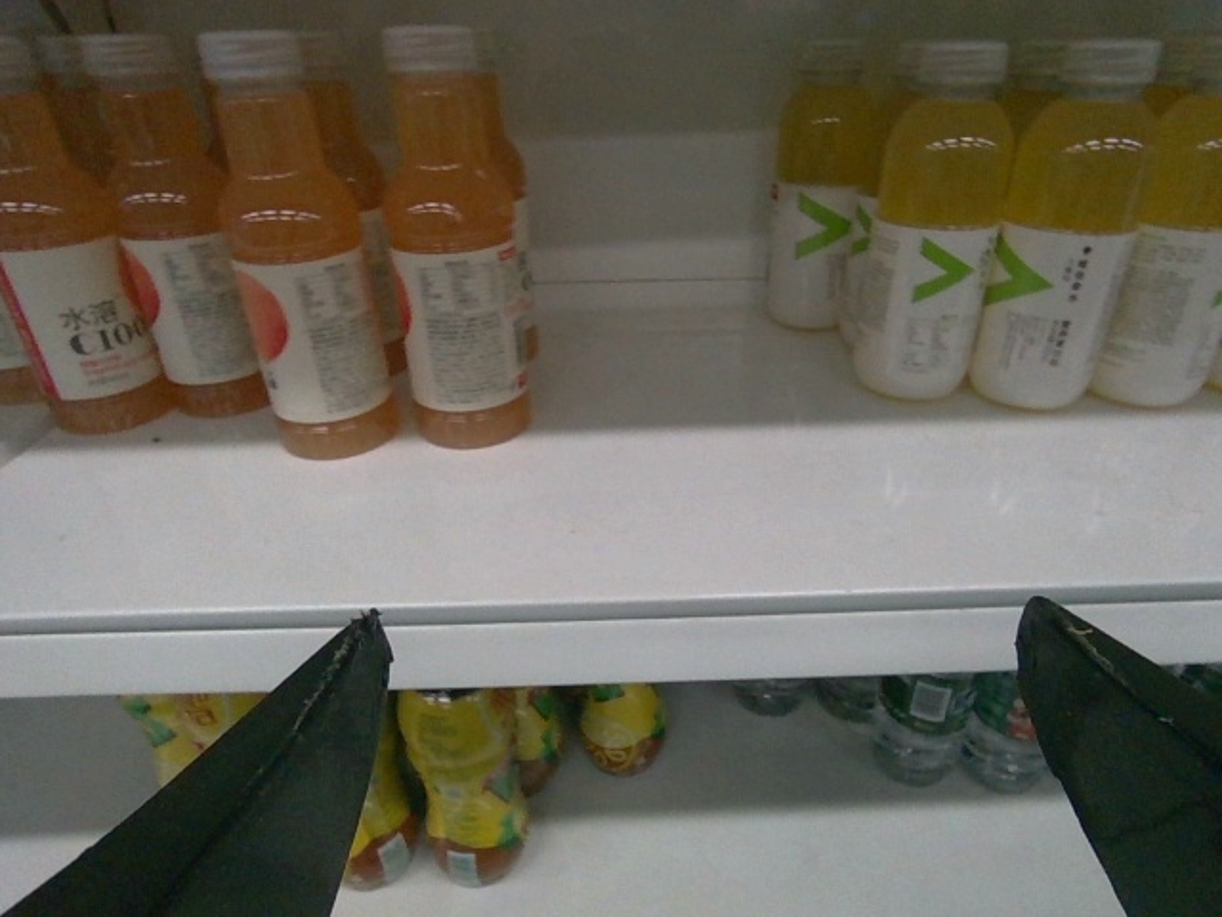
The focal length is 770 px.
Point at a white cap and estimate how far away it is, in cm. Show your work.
Location: (417, 48)
Opposite edges: (384, 48), (474, 48)
Apparent size = 474 − 384 = 90 px
Actual size ≈ 3.8 cm
Depth = focal length × actual size ÷ apparent size = 770 × 3.8 ÷ 90 = 32.5 cm
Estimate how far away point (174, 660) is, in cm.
30.6
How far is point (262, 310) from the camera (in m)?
0.36
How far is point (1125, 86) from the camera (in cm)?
35.8
